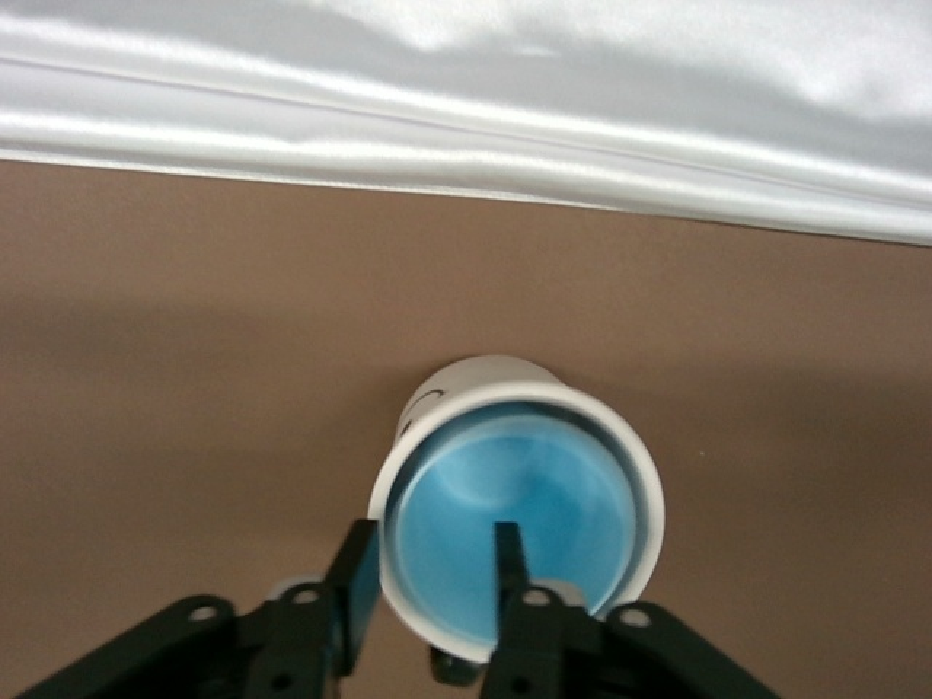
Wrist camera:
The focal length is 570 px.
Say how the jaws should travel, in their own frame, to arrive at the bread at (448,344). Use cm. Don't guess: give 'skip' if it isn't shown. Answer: skip
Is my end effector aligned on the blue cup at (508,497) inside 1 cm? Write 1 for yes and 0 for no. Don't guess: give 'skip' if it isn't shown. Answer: 0
